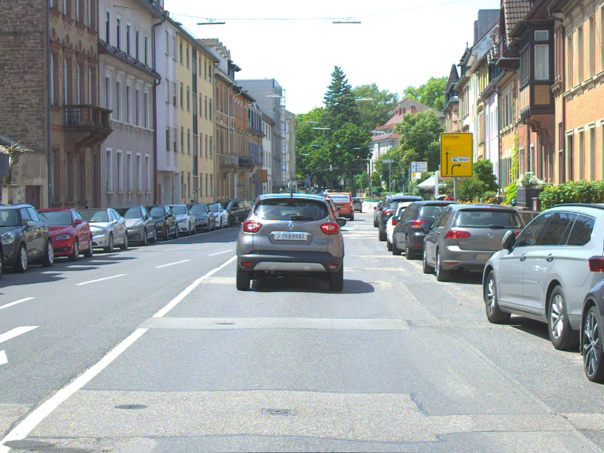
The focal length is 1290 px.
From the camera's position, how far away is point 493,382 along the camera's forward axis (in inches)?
414

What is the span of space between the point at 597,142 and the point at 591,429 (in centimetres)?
3233

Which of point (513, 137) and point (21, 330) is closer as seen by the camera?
point (21, 330)

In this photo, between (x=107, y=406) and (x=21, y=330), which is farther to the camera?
(x=21, y=330)

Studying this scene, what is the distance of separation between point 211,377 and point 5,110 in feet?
103

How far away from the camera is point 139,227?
148 feet

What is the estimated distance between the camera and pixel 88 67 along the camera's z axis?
53047 millimetres

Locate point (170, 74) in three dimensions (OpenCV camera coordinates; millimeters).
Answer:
(-7193, -8279, 70687)

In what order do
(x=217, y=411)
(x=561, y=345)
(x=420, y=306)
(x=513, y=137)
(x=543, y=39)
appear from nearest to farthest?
(x=217, y=411), (x=561, y=345), (x=420, y=306), (x=543, y=39), (x=513, y=137)

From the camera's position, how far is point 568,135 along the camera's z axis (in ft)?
154

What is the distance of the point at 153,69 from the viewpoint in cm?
6691

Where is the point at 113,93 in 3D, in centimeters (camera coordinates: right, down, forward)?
(-840, -590, 5757)

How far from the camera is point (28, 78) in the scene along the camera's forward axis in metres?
48.1

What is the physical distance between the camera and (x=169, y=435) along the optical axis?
26.5ft

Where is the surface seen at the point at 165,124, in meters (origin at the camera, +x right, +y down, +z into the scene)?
(-7.47, -5.54, 70.51)

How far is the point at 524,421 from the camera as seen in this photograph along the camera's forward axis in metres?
8.68

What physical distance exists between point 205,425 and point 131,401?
130 cm

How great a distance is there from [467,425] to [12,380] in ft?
13.2

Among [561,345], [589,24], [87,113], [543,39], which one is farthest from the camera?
[87,113]

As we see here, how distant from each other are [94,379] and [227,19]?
5063cm

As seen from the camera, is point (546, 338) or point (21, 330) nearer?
point (546, 338)

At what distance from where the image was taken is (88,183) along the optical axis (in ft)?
173

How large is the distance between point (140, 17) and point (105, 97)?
28.5 feet
